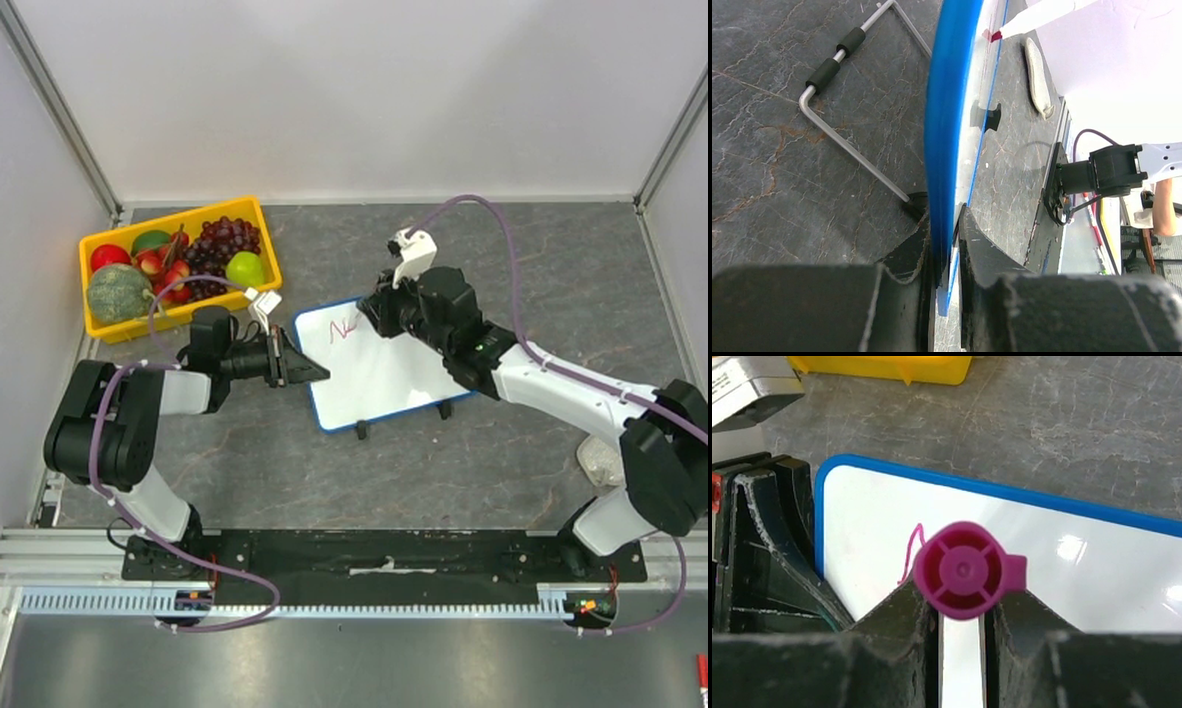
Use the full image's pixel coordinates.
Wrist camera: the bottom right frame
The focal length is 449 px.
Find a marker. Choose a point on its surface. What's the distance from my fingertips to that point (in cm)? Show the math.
Where the fingertips would meet: pixel (961, 555), depth: about 14.9 cm
Marker: pixel (964, 568), depth: about 8.4 cm
Ahead = object depth - fingertip depth = 8.4 - 14.9 = -6.5 cm
Right of the fingertips: about 0.1 cm
Down from the fingertips: about -0.5 cm
Straight-line distance = sqrt(ahead^2 + right^2 + down^2) = sqrt((-6.5)^2 + 0.1^2 + (-0.5)^2) = 6.5 cm
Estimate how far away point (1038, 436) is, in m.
0.375
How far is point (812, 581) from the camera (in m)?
0.248
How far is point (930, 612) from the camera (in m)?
0.092
